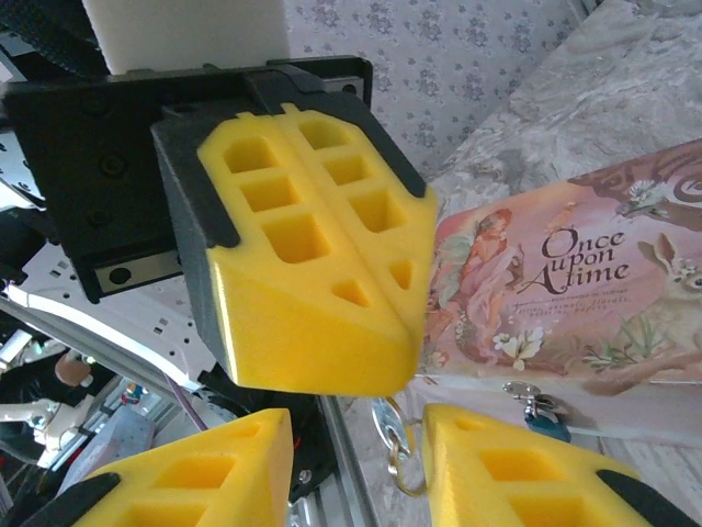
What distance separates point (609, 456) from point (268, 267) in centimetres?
30.3

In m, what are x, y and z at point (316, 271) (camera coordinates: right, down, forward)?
(-0.006, 0.001, 0.076)

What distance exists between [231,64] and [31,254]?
0.37 meters

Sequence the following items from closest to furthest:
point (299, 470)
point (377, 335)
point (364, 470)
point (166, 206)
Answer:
point (377, 335), point (166, 206), point (364, 470), point (299, 470)

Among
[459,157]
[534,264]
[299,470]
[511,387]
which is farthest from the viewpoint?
[459,157]

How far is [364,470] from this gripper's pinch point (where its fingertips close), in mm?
363

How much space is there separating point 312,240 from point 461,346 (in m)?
0.25

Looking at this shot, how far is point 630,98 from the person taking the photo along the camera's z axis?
48.8 cm

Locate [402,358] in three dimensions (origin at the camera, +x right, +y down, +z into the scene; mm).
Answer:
(9, 16, 74)

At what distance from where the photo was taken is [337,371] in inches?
3.11

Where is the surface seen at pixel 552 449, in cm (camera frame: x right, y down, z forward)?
(3.3, 3.0, 6.9)

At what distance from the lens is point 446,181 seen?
0.67 m

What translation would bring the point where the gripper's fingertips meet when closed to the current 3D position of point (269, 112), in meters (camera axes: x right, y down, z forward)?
(-0.021, -0.071, 0.007)

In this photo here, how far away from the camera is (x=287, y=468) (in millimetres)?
89

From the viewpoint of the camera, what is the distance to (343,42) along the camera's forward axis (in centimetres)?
67.3

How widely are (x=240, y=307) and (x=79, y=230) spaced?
65 millimetres

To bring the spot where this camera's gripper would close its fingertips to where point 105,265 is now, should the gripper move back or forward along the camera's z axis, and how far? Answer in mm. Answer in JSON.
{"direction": "forward", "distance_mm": 32}

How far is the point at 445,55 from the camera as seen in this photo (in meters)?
0.72

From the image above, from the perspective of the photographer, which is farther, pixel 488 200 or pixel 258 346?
pixel 488 200

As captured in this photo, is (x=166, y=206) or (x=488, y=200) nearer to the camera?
(x=166, y=206)

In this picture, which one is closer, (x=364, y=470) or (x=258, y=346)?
(x=258, y=346)

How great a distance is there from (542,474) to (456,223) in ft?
1.18

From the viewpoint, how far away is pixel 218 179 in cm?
8.3

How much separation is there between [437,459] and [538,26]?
856 mm

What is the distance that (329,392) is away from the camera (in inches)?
3.27

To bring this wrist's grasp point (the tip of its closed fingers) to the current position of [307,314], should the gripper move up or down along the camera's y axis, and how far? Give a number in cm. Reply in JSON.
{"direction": "up", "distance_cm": 2.7}

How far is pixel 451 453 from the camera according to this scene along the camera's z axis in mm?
69
